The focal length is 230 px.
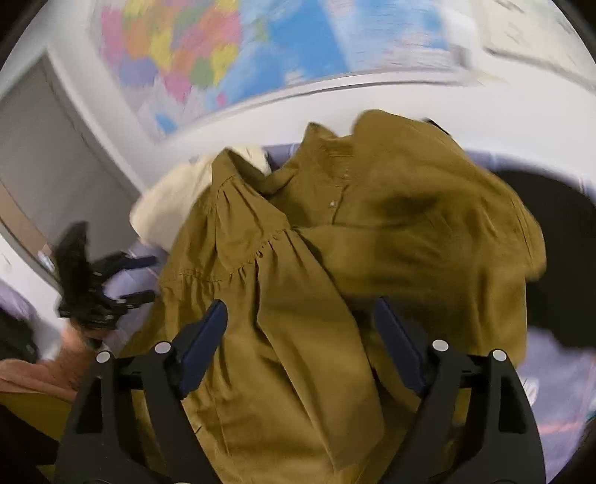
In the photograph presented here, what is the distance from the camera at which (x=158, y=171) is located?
0.867 metres

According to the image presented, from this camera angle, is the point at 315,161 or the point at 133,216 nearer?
the point at 315,161

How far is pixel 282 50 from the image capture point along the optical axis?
0.780ft

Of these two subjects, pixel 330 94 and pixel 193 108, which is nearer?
pixel 330 94

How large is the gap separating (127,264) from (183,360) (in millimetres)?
276

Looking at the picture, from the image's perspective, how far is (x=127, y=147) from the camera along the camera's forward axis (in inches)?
33.56

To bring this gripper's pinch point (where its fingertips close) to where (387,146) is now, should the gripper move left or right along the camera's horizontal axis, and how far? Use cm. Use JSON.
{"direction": "right", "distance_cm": 9.5}

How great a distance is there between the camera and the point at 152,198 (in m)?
0.455

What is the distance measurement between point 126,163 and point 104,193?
0.242 meters

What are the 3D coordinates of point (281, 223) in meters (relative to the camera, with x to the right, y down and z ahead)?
(-0.017, -0.021, 0.230)

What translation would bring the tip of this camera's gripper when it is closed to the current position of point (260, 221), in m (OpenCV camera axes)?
(-0.041, -0.060, 0.109)

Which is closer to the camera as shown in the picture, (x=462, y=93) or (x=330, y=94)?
(x=462, y=93)

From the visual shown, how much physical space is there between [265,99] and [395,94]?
0.216m

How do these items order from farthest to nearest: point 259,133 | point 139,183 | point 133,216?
1. point 139,183
2. point 133,216
3. point 259,133

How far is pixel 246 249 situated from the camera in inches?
9.44

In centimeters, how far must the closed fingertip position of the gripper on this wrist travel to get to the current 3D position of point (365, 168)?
18.6

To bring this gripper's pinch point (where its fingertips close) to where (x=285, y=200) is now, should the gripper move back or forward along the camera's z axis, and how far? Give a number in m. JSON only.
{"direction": "forward", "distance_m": 0.187}

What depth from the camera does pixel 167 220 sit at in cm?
36.5

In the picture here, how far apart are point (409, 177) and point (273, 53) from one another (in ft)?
0.865

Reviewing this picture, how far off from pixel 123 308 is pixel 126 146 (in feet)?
3.665

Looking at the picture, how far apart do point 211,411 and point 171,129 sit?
0.691 metres

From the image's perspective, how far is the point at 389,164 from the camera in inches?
8.36

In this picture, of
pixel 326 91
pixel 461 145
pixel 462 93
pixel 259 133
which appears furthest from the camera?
pixel 259 133

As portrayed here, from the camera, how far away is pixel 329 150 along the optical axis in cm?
29.5

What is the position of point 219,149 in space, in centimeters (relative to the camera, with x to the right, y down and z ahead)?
(-19.7, -23.6, 51.4)

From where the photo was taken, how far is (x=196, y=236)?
271mm

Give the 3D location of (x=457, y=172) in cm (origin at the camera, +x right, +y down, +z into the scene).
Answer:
(14.4, -6.5, 16.4)
